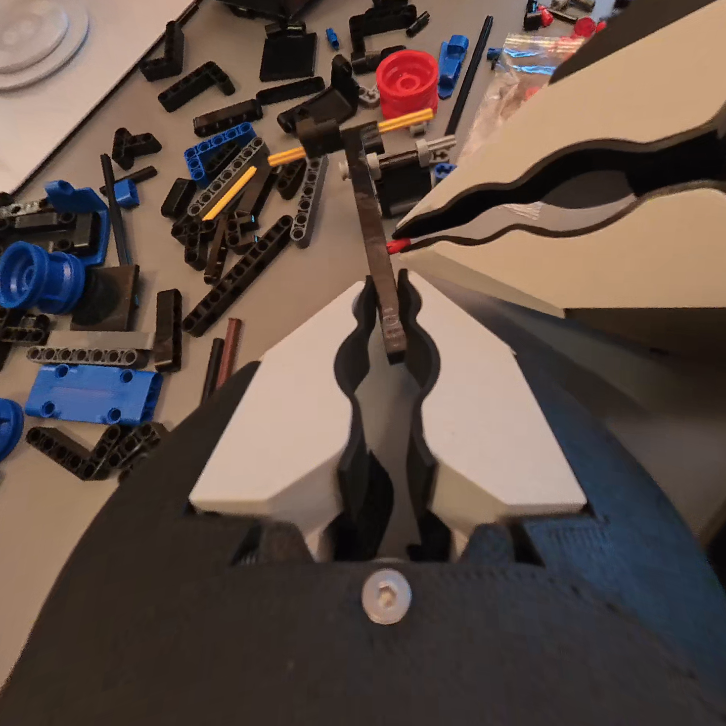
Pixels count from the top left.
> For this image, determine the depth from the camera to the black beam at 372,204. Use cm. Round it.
14
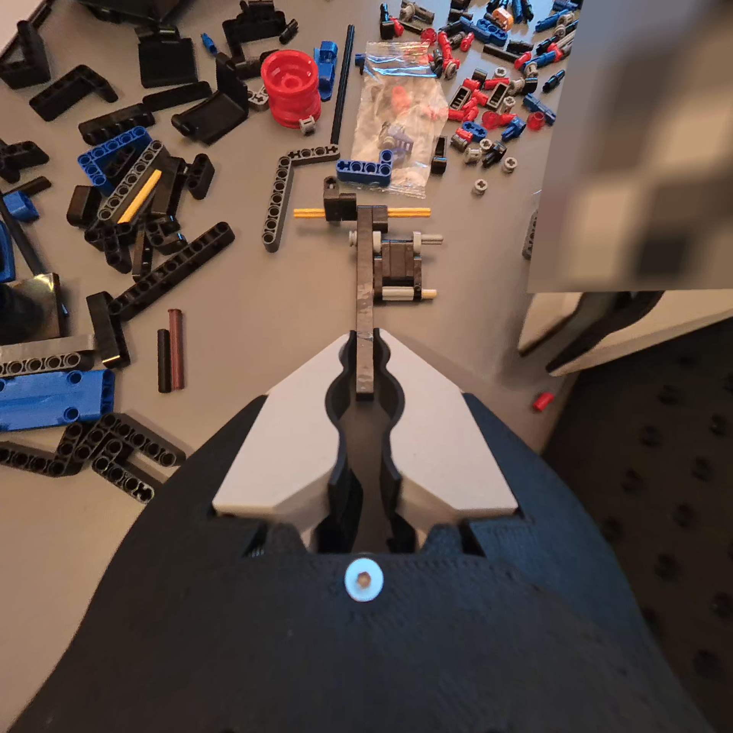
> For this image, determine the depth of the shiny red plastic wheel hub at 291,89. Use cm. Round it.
17
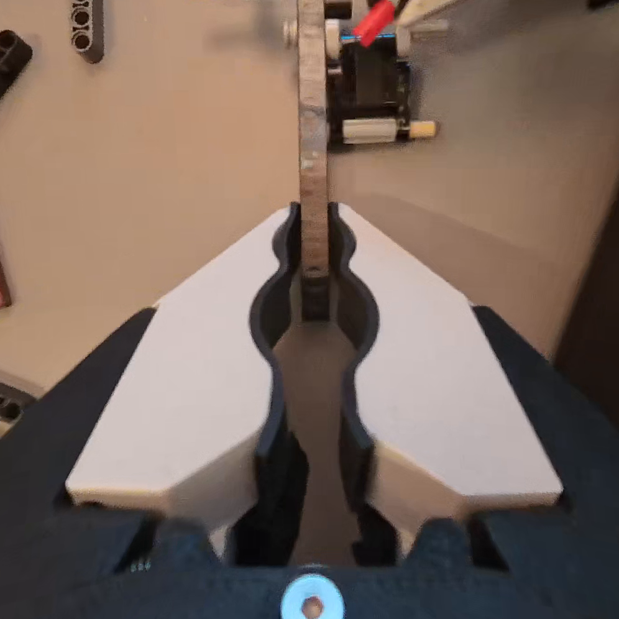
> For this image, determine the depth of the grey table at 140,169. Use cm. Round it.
16
